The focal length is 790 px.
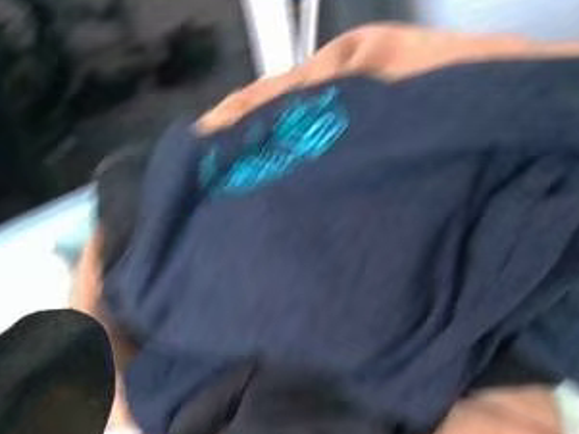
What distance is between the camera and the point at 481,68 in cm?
31.4

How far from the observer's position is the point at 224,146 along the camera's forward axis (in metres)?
0.318

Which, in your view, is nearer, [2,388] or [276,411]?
[2,388]

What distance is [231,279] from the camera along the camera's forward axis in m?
0.287

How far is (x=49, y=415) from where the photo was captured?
7.9 cm

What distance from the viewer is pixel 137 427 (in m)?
0.332

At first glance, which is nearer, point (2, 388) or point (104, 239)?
point (2, 388)

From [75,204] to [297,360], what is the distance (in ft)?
0.791

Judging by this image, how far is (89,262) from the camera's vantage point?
43.6 centimetres

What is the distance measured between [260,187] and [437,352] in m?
0.090

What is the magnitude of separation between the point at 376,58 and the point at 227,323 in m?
0.260

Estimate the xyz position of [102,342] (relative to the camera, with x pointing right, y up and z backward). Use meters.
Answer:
(-0.024, -0.016, -0.101)

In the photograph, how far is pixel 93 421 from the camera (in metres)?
0.096

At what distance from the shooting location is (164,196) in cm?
32.1

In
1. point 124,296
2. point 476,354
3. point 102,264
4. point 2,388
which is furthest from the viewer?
point 102,264

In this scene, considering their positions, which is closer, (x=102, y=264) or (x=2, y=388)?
(x=2, y=388)

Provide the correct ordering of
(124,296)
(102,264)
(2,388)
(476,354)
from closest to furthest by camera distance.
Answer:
(2,388), (476,354), (124,296), (102,264)

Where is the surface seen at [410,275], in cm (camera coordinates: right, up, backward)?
(4.1, -2.0, -26.3)

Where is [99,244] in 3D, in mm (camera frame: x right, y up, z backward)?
(-105, -16, -437)

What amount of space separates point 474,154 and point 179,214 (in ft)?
0.384

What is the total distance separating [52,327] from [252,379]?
191 mm

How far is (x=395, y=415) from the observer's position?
26.0cm

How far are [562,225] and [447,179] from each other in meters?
0.043
